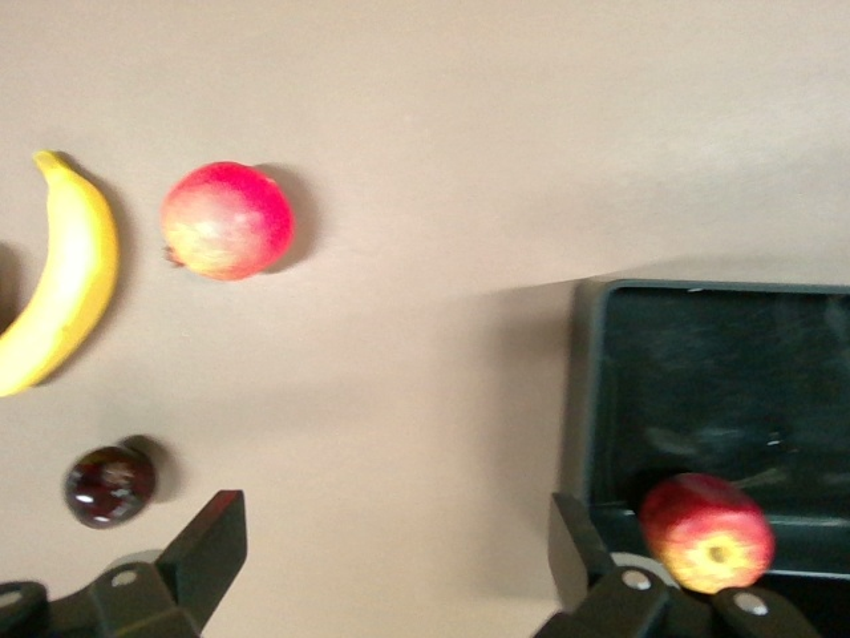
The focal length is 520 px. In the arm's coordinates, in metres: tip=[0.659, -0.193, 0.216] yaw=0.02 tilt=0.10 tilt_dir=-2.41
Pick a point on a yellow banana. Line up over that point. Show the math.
Yellow banana: pixel (60, 278)
Going straight down, the gripper lands at: (438, 362)
Error right in the image ≈ -0.261 m
Error up in the image ≈ 0.070 m
Image right, in the arm's axes = (cos(yaw), sin(yaw)) = (cos(0.02), sin(0.02)) = (1.000, 0.020)
Image up, in the arm's axes = (-sin(yaw), cos(yaw)) = (-0.020, 1.000)
Move = error right · image right + error up · image up = -0.261 · (1.000, 0.020) + 0.070 · (-0.020, 1.000) = (-0.262, 0.065) m
Goal = tip + move = (0.659, -0.193) + (-0.262, 0.065) = (0.397, -0.128) m
Length of the move = √((-0.262)² + 0.065²) = 0.270 m
Lined up already (within 0.02 m)? 0.270 ≥ 0.02, so no
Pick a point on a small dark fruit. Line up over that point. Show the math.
Small dark fruit: pixel (110, 484)
Going straight down, the gripper lands at: (438, 362)
Error right in the image ≈ -0.238 m
Error up in the image ≈ -0.079 m
Image right, in the arm's axes = (cos(yaw), sin(yaw)) = (cos(0.02), sin(0.02)) = (1.000, 0.020)
Image up, in the arm's axes = (-sin(yaw), cos(yaw)) = (-0.020, 1.000)
Move = error right · image right + error up · image up = -0.238 · (1.000, 0.020) + (-0.079) · (-0.020, 1.000) = (-0.236, -0.084) m
Goal = tip + move = (0.659, -0.193) + (-0.236, -0.084) = (0.423, -0.277) m
Length of the move = √((-0.236)² + (-0.084)²) = 0.251 m
Lined up already (within 0.02 m)? 0.251 ≥ 0.02, so no
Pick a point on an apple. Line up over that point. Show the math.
Apple: pixel (707, 532)
Going straight down, the gripper lands at: (438, 362)
Error right in the image ≈ 0.171 m
Error up in the image ≈ -0.095 m
Image right, in the arm's axes = (cos(yaw), sin(yaw)) = (cos(0.02), sin(0.02)) = (1.000, 0.020)
Image up, in the arm's axes = (-sin(yaw), cos(yaw)) = (-0.020, 1.000)
Move = error right · image right + error up · image up = 0.171 · (1.000, 0.020) + (-0.095) · (-0.020, 1.000) = (0.173, -0.092) m
Goal = tip + move = (0.659, -0.193) + (0.173, -0.092) = (0.832, -0.285) m
Length of the move = √(0.173² + (-0.092)²) = 0.196 m
Lined up already (within 0.02 m)? 0.196 ≥ 0.02, so no
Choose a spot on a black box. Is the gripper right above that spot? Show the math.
Black box: pixel (717, 386)
Going straight down, the gripper lands at: (438, 362)
Error right in the image ≈ 0.201 m
Error up in the image ≈ -0.018 m
Image right, in the arm's axes = (cos(yaw), sin(yaw)) = (cos(0.02), sin(0.02)) = (1.000, 0.020)
Image up, in the arm's axes = (-sin(yaw), cos(yaw)) = (-0.020, 1.000)
Move = error right · image right + error up · image up = 0.201 · (1.000, 0.020) + (-0.018) · (-0.020, 1.000) = (0.201, -0.014) m
Goal = tip + move = (0.659, -0.193) + (0.201, -0.014) = (0.860, -0.207) m
Length of the move = √(0.201² + (-0.014)²) = 0.201 m
Lined up (within 0.02 m)? 0.201 ≥ 0.02, so no
